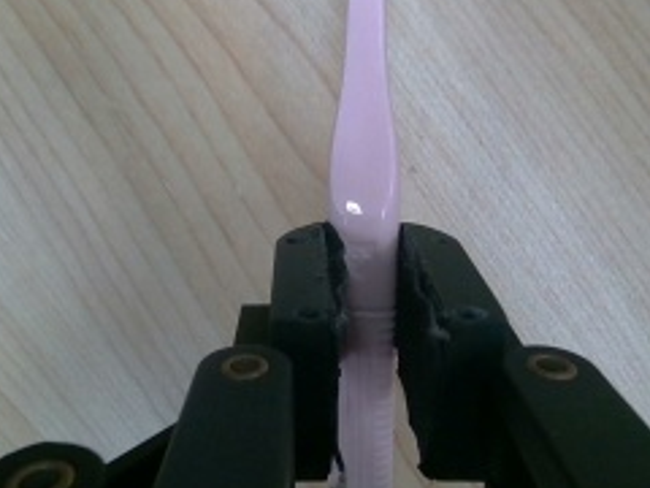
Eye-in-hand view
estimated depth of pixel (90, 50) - 14.4 centimetres
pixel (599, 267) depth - 14.0 centimetres
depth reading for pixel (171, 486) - 5.2 centimetres
